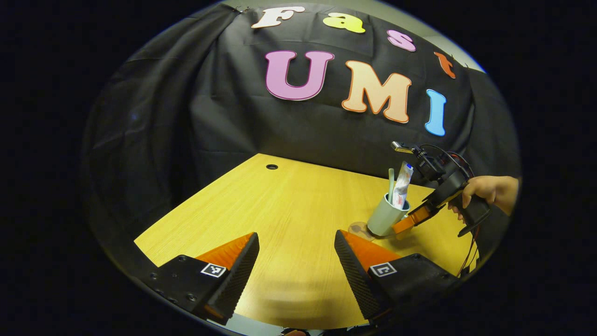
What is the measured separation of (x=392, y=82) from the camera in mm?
472

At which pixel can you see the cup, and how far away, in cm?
(386,217), 30.2 cm

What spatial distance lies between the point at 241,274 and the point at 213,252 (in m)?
0.03

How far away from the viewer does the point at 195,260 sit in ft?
0.22

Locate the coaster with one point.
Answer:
(358, 229)

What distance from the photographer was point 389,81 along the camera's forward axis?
18.65 inches

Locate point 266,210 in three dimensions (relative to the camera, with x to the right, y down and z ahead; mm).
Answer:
(-94, 126, 395)

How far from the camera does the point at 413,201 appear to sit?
1.743 feet

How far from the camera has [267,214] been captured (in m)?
0.38

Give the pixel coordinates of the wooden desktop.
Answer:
(289, 210)

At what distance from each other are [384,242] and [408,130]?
0.61 m

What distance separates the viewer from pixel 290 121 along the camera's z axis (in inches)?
26.64

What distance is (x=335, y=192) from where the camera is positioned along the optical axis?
1.779 feet

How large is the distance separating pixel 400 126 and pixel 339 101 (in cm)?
33.3

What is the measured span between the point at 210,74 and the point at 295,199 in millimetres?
814

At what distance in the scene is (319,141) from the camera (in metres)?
0.71

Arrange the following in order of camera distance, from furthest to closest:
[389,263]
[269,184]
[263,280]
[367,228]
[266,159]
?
[266,159], [269,184], [367,228], [263,280], [389,263]

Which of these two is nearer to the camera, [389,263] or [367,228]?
[389,263]

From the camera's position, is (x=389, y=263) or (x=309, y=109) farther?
(x=309, y=109)

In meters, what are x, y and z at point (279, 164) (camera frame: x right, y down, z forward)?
(-0.096, -0.031, 0.707)
